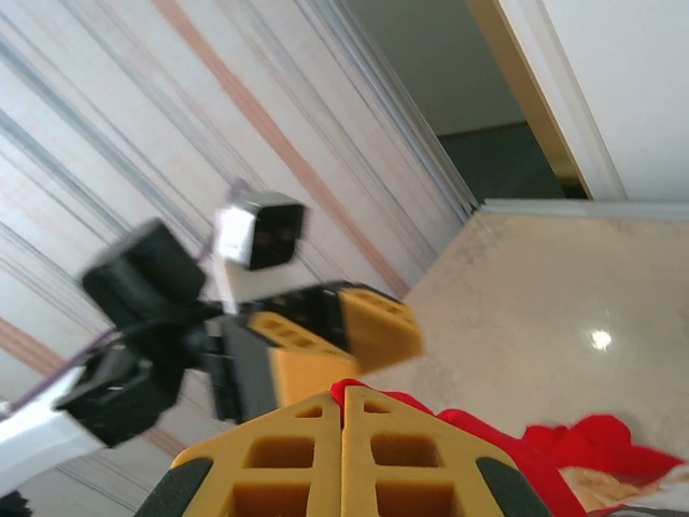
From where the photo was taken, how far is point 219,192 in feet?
2.44

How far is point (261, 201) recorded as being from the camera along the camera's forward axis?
24.5 centimetres

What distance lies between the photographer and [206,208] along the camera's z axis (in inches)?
29.01

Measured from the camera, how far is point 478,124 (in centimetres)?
306.8

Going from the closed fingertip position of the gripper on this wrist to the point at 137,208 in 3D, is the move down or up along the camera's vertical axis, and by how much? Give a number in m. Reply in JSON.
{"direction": "up", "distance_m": 0.111}

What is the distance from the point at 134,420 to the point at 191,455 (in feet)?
0.98

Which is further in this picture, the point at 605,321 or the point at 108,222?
the point at 108,222

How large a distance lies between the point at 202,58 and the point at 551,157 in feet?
2.14

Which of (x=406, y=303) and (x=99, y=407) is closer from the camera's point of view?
(x=99, y=407)

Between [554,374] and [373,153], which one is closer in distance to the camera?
[554,374]

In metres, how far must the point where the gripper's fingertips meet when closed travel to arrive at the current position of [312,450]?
0.02

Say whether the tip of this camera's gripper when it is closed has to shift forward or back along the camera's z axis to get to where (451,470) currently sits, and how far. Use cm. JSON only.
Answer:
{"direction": "back", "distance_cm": 3.3}

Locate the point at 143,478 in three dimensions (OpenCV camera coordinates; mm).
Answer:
(-350, 393, 741)

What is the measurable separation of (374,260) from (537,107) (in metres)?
0.42

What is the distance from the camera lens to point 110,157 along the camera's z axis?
2.165 ft

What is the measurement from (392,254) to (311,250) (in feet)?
0.62

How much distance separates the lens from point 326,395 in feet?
0.28

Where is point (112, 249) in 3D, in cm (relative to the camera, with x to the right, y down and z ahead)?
(-16.5, -0.5, 30.3)

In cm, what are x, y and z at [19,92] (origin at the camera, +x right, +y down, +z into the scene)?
(-45.8, -23.3, 59.8)

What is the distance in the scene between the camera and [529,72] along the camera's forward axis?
2.288 ft

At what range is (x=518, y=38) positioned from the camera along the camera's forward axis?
2.193ft

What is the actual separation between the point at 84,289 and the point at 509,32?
0.69m

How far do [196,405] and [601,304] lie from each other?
679 mm

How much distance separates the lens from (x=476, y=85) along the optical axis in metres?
2.81

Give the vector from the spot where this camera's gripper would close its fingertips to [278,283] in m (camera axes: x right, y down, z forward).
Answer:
(-0.042, -0.016, 0.183)

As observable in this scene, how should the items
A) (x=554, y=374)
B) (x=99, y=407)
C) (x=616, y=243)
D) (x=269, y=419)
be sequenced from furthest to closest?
(x=616, y=243)
(x=554, y=374)
(x=99, y=407)
(x=269, y=419)

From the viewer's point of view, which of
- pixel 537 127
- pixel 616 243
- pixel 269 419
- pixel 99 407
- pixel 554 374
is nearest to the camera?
pixel 269 419
